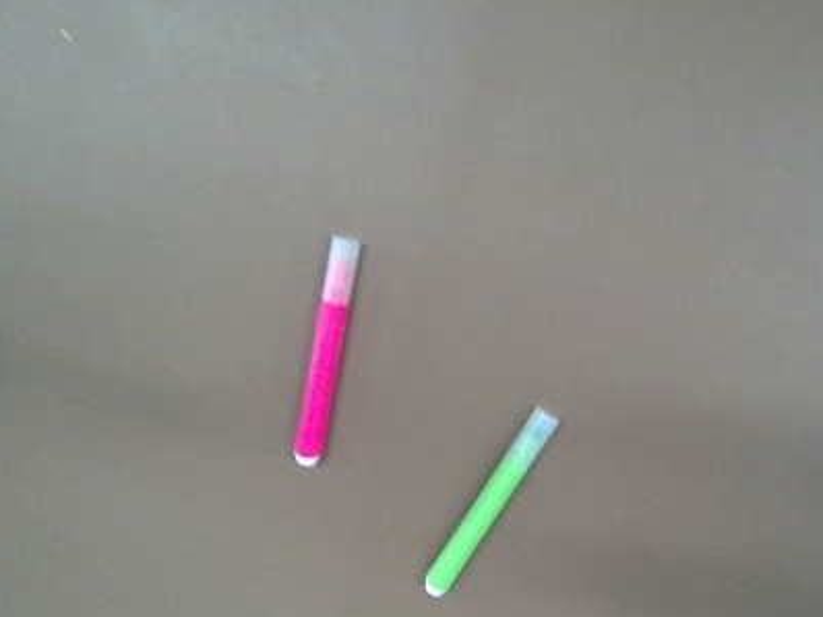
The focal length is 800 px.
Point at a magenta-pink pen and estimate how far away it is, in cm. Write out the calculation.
Location: (342, 266)
Edges: (306, 465), (347, 239)
Size in the image = sqrt((347 - 306)^2 + (465 - 239)^2) = 230 px
True size ≈ 13.3 cm
Depth = focal length * true size / size in the image = 800 * 13.3 / 230 = 46.3 cm
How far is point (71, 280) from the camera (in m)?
0.459
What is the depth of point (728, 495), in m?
0.470
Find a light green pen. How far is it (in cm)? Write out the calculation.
Location: (507, 477)
Edges: (431, 592), (549, 413)
Size in the image = sqrt((549 - 431)^2 + (592 - 413)^2) = 214 px
True size ≈ 13.2 cm
Depth = focal length * true size / size in the image = 800 * 13.2 / 214 = 49.3 cm
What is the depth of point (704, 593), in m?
0.487
